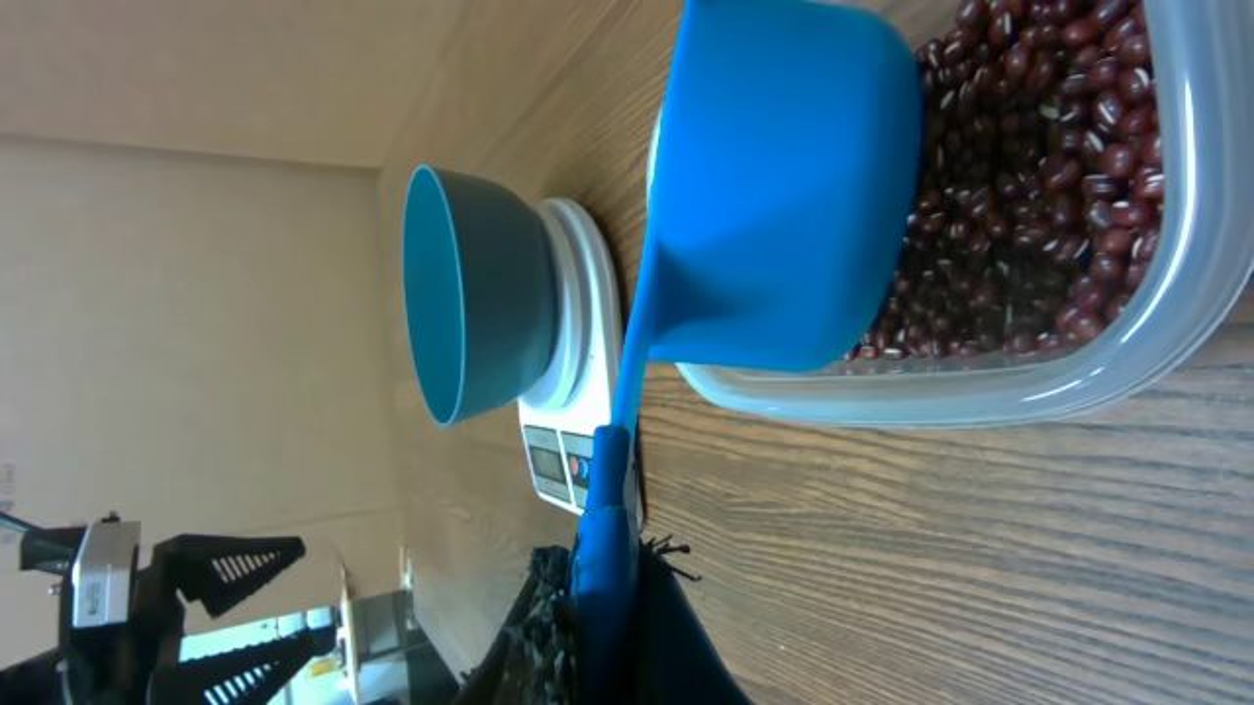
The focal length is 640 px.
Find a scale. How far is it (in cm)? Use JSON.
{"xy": [563, 404], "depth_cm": 41.6}
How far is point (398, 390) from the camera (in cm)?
109.8
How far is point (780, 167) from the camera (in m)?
0.12
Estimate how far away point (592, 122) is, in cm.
41.8
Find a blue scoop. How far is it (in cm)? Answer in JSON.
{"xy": [786, 173], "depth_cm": 12.2}
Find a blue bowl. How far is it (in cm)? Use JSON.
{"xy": [477, 265], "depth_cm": 33.9}
